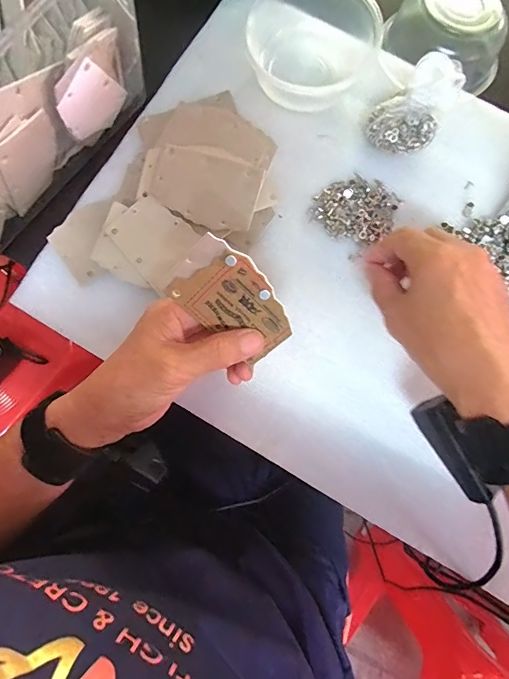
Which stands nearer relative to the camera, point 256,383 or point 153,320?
point 153,320

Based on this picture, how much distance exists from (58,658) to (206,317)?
0.623ft

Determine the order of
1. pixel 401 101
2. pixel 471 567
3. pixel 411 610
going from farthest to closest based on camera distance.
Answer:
pixel 411 610 → pixel 401 101 → pixel 471 567

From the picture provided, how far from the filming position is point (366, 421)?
1.068ft

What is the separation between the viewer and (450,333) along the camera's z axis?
9.29 inches

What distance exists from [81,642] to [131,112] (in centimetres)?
40.0

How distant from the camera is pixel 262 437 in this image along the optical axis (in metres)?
0.329

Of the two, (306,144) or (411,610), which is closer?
(306,144)

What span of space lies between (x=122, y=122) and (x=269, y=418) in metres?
0.303

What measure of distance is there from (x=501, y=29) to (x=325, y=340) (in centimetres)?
30.4

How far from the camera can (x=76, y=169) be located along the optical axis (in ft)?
1.219

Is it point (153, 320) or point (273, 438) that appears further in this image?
point (273, 438)

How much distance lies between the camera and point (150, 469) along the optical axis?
0.977 ft

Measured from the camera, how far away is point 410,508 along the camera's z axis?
1.040ft

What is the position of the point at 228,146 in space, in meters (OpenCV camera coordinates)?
(-0.022, -0.160, 0.338)

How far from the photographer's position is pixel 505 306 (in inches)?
10.07

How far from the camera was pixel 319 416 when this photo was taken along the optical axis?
1.086 ft

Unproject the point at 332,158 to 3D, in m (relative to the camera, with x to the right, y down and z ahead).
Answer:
(0.071, -0.164, 0.368)

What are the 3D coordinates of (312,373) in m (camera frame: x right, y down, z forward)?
(0.048, 0.028, 0.336)

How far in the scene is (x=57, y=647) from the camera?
0.606 ft

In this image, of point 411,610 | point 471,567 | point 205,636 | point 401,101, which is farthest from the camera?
point 411,610

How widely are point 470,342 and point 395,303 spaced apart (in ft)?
0.186

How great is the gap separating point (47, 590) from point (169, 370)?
13.2cm
